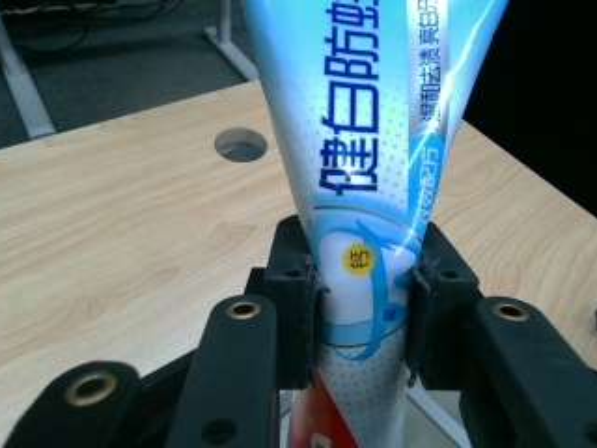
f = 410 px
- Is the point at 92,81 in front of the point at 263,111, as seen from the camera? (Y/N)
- N
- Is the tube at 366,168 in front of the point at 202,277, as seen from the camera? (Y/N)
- Y
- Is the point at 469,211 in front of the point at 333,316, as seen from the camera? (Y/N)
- N
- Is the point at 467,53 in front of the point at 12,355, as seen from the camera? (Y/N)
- Y
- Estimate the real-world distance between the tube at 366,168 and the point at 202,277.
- Approx. 9.1 in
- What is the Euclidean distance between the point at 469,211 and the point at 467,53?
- Approx. 12.4 in
